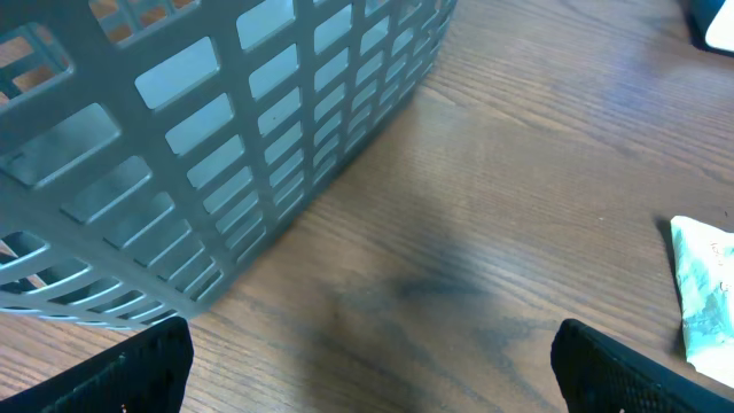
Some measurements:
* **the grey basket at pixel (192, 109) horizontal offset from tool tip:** 5.9 cm left
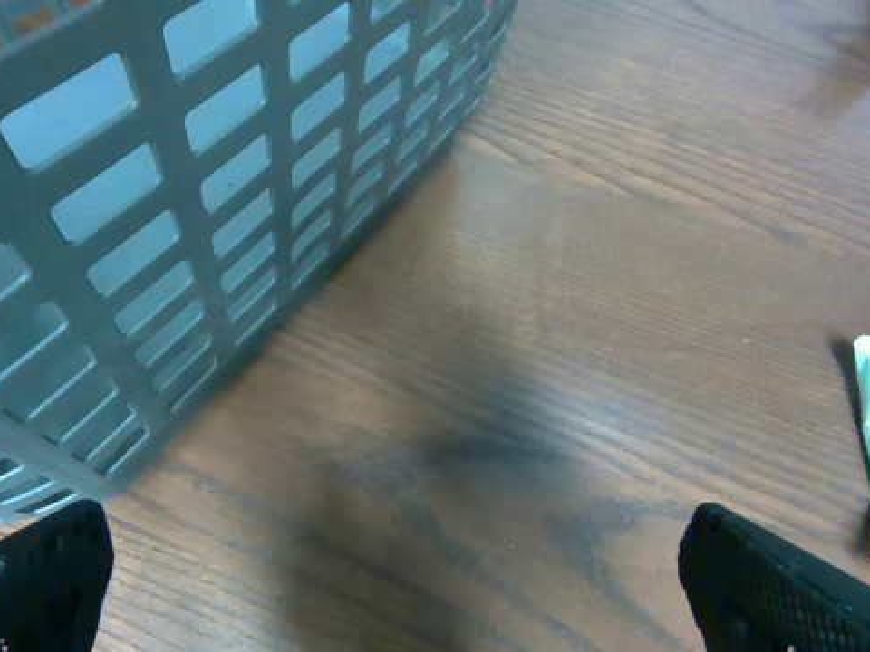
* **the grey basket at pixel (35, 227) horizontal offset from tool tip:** 7.0 cm left
